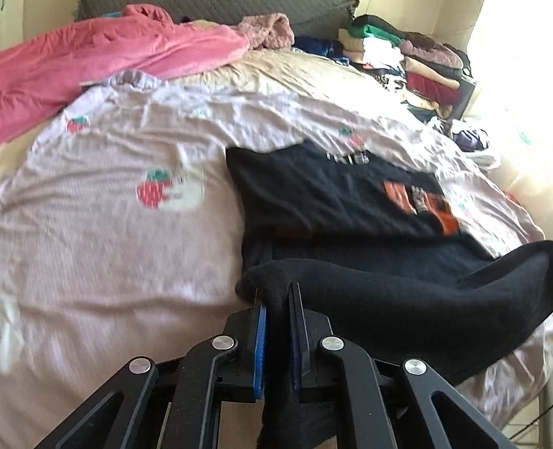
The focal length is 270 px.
is the camera less than 4.2 cm away from pixel (x=248, y=383)
Answer:
nope
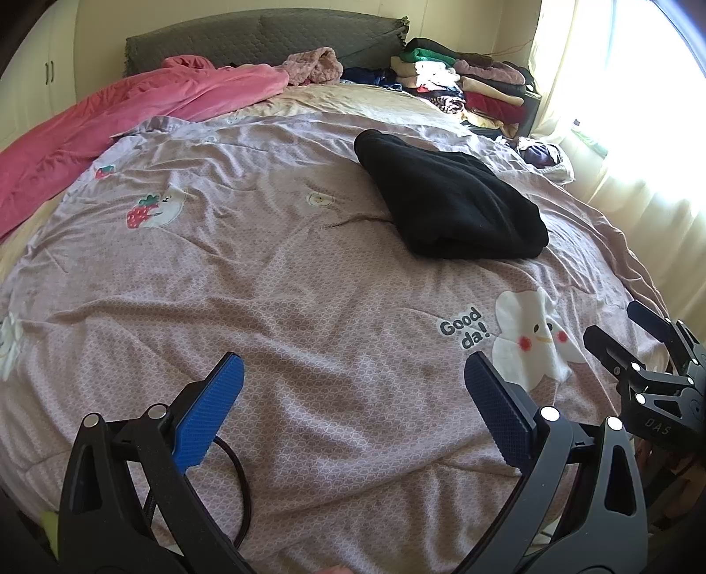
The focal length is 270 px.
is the camera less than 30 cm away from pixel (x=124, y=296)
Answer:
yep
